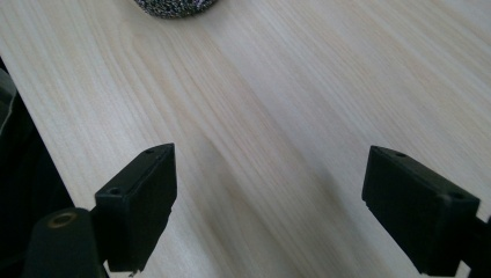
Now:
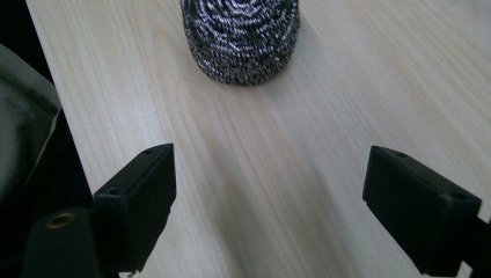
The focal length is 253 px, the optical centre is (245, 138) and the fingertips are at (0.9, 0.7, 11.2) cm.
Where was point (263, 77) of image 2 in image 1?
[200, 4]
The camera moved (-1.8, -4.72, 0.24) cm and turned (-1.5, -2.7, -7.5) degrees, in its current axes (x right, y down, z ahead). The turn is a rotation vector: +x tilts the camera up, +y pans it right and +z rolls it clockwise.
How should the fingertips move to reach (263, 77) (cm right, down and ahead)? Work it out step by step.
Match in image 1: (200, 4)
Lens distortion: small
Corrected for the turn = (200, 4) rotated by (1.5, 2.7, 7.5) degrees = (230, -8)
Parallax in y = -8 − 77 = -85 px
Pixels from centre = -8 − 138 = -146 px
Depth = (focal length × move down − pixels from centre × move ahead) ÷ parallax = (253 × (-4.72) − (-146) × 0.24) ÷ (-85) = (-1194.16 − (-35.04)) ÷ (-85) = -1159.12 ÷ (-85) = 13.6 cm
Right of the camera = (x − centre x) × depth ÷ focal length = (263 − 245) × 13.6 ÷ 253 = 1.0 cm
Down from the camera = (y − centre y) × depth ÷ focal length = (77 − 138) × 13.6 ÷ 253 = -3.3 cm
From the fingertips = (right, down, depth) − fingertips = (1.0, -3.3, 13.6) − (0.9, 0.7, 11.2) = (0.1, -4.0, 2.4) cm
Would the fingertips close on that exact spot? no
